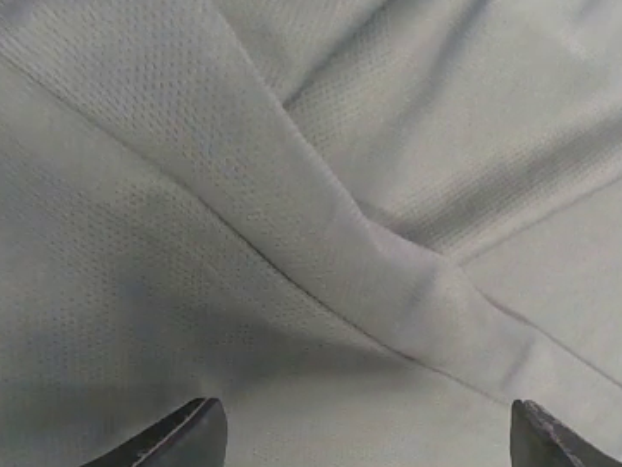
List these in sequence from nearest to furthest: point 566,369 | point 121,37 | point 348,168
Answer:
point 121,37
point 348,168
point 566,369

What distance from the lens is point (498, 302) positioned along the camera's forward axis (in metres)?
0.187

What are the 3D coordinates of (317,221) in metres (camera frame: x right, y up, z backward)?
(0.002, 0.003, -0.163)

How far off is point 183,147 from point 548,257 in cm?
10.6

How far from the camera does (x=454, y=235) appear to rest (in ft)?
0.580

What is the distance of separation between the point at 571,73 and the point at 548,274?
0.186 ft

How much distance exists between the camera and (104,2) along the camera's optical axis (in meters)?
0.139

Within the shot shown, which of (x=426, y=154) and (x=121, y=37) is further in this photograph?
(x=426, y=154)

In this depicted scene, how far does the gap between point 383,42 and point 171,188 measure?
58 mm

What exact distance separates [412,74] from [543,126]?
4.2 cm

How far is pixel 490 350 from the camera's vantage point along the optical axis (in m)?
0.190

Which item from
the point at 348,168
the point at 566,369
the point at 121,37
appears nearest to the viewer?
the point at 121,37

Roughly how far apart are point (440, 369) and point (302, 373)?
4.1 cm

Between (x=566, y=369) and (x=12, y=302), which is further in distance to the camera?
(x=566, y=369)

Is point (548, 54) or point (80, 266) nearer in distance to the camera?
point (80, 266)

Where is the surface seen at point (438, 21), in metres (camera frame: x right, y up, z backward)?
(0.030, 0.050, -0.161)

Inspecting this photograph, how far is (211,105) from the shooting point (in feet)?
0.489

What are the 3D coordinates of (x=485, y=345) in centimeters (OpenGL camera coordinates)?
(5.0, -3.2, -18.9)

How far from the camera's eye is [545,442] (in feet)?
0.353

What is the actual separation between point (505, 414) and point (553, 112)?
9.1 cm

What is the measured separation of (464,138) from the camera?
0.171 metres

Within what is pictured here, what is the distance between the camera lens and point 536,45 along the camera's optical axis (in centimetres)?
17.1

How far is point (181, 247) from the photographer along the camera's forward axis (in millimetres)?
155
